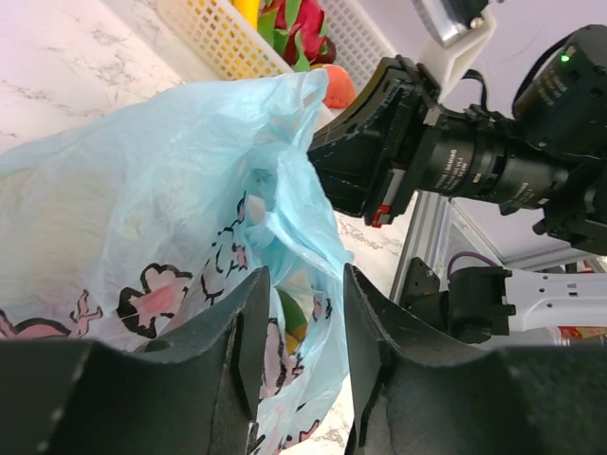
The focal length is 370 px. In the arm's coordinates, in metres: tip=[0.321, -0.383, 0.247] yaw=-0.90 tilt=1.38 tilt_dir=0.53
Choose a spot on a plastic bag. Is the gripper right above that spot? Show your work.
Plastic bag: at (127, 223)
Where the gripper would land: (147, 347)
Error right in the picture ≈ -0.060 m
Error up in the picture ≈ 0.032 m
Picture right, in the arm's axes = (cos(yaw), sin(yaw)) = (cos(-0.90), sin(-0.90)) = (0.622, -0.783)
Picture up, in the arm's axes = (-sin(yaw), cos(yaw)) = (0.783, 0.622)
Move = error right × picture right + error up × picture up = -0.060 × (0.622, -0.783) + 0.032 × (0.783, 0.622) = (-0.012, 0.067) m
Target = tip + move = (0.321, -0.383) + (-0.012, 0.067) = (0.309, -0.316) m
Distance to move = √((-0.012)² + 0.067²) = 0.068 m
Lined up (within 0.02 m)? 0.068 ≥ 0.02, so no
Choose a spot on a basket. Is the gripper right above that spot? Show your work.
Basket: at (211, 27)
Where the gripper would land: (147, 347)
Error right in the picture ≈ -0.011 m (as if seen from straight overhead; perspective puts the point's pixel right of the landing spot)
Error up in the picture ≈ 0.327 m
Picture right, in the arm's axes = (cos(yaw), sin(yaw)) = (cos(-0.90), sin(-0.90)) = (0.622, -0.783)
Picture up, in the arm's axes = (-sin(yaw), cos(yaw)) = (0.783, 0.622)
Move = error right × picture right + error up × picture up = -0.011 × (0.622, -0.783) + 0.327 × (0.783, 0.622) = (0.249, 0.212) m
Target = tip + move = (0.321, -0.383) + (0.249, 0.212) = (0.570, -0.171) m
Distance to move = √(0.249² + 0.212²) = 0.327 m
Lined up (within 0.02 m)? 0.327 ≥ 0.02, so no
